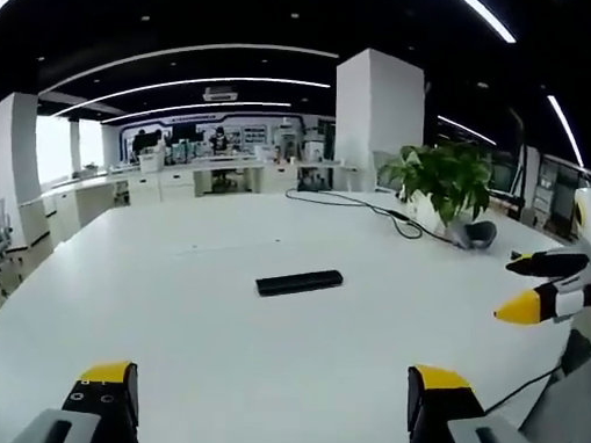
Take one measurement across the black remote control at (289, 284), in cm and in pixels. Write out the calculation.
True size ≈ 15.6 cm
Edges: (256, 289), (343, 277)
Apparent size = sqrt((343 - 256)^2 + (289 - 277)^2) = 88 px
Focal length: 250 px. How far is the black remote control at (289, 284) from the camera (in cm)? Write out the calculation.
Depth = focal length * true size / apparent size = 250 * 15.6 / 88 = 44.3 cm
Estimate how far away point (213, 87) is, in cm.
421.8
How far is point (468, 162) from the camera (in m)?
0.532
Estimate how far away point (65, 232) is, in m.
2.240
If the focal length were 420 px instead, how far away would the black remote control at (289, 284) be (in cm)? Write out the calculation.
Depth = focal length * true size / apparent size = 420 * 15.6 / 88 = 74.5 cm
